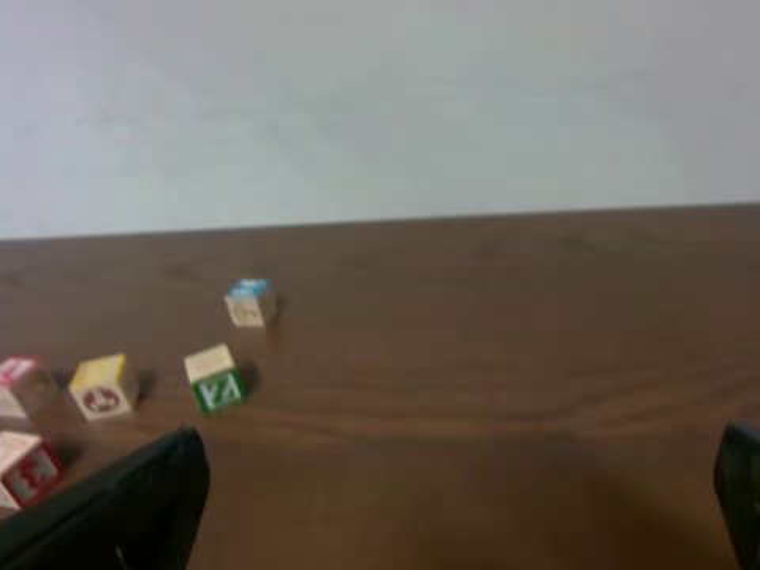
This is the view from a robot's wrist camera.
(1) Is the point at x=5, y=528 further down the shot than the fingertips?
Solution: yes
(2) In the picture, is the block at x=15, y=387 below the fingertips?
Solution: no
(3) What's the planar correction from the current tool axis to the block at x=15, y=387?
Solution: left 30.9 cm, then down 14.4 cm
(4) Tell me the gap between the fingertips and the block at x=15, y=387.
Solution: 40.6 cm
